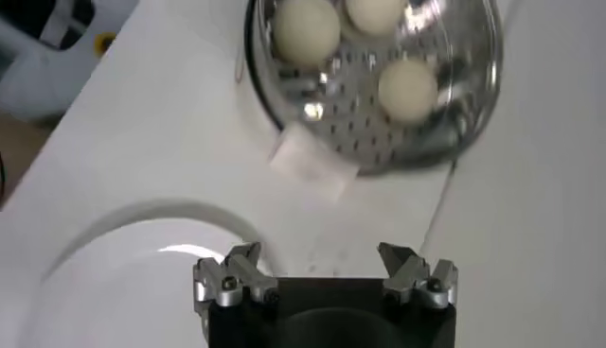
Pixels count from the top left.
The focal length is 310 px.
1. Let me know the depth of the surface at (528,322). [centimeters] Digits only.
65.0
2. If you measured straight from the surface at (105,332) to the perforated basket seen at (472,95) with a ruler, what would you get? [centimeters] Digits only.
56.0
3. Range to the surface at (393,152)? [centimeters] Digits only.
38.8
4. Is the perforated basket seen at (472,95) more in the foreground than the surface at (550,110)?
yes
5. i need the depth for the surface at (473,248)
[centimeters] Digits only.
61.1
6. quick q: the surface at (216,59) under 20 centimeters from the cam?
no
